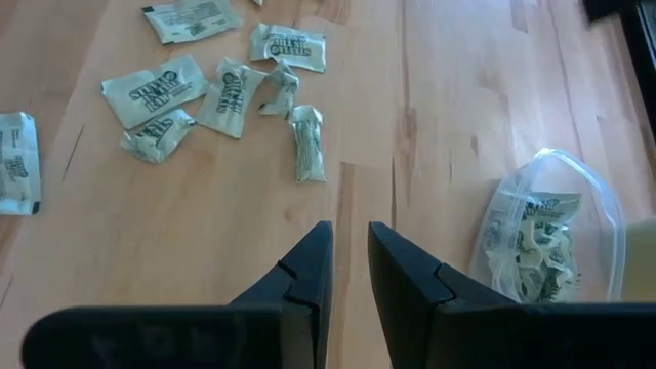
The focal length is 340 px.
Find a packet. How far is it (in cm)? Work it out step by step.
Position in the image: (141, 93)
Opposite edges: (112, 107), (198, 67)
Span in pixels = sqrt((198 - 112)**2 + (107 - 67)**2) = 95 px
Actual span ~ 6.0 cm
Depth = focal length * actual span / span in pixels = 340 * 6.0 / 95 = 21.5 cm
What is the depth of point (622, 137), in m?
0.381
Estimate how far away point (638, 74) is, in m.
0.431
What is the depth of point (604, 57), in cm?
41.9
